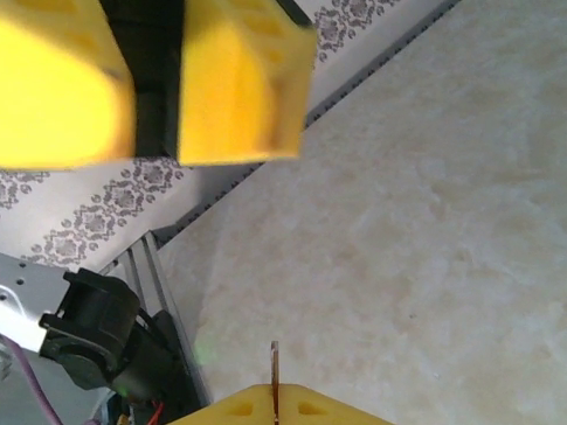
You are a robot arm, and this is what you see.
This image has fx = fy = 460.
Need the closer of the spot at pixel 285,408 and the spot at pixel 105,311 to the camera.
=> spot at pixel 285,408
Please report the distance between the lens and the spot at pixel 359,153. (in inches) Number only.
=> 23.1
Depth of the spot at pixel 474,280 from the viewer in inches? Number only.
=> 14.7
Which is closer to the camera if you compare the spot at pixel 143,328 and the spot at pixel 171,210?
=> spot at pixel 143,328
